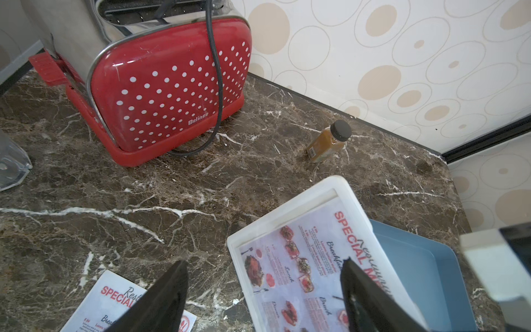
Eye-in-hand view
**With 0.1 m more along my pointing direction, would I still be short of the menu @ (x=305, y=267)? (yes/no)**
No.

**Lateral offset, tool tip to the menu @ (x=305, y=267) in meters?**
Right: 0.046 m.

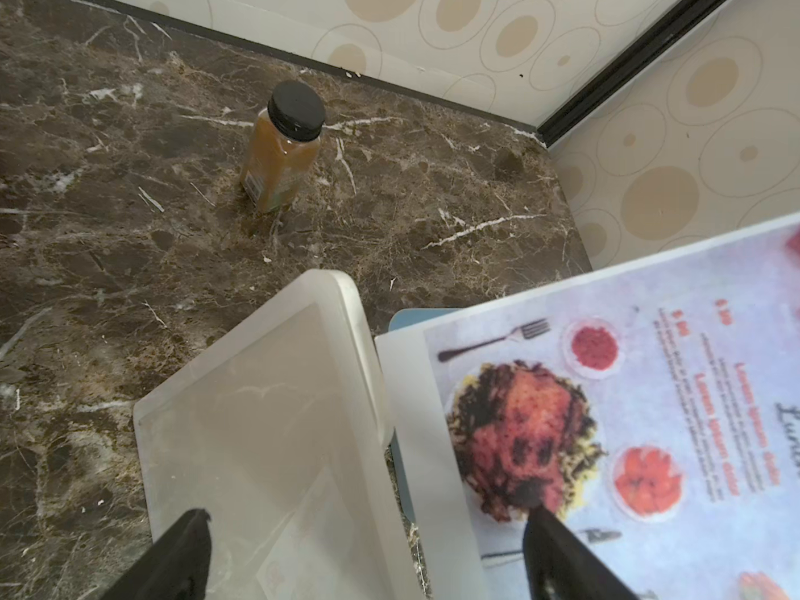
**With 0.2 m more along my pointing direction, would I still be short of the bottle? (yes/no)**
Yes.

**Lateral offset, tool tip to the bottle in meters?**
Left: 0.062 m.

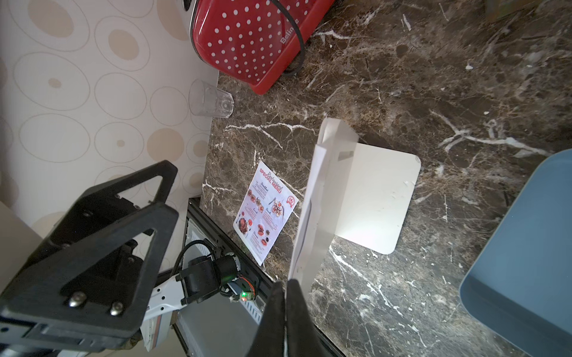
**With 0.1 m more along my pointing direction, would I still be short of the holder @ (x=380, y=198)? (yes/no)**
Yes.

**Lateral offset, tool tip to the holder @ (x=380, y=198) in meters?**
Right: 0.143 m.

